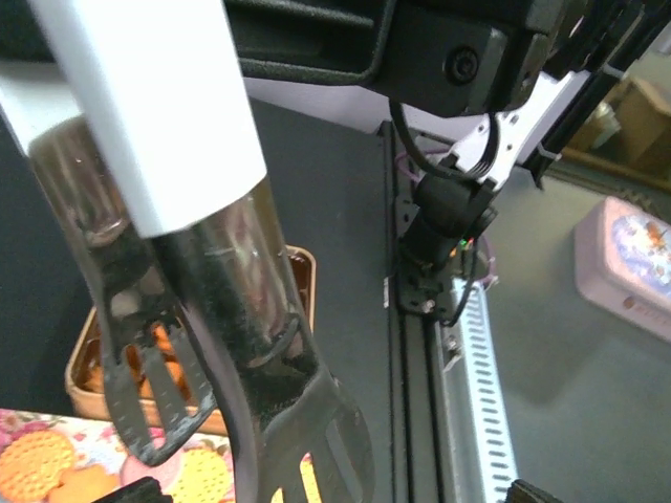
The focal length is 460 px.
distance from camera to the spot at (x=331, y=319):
49.4 cm
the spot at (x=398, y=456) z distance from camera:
41.4 cm
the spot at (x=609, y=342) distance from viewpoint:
60.2 cm
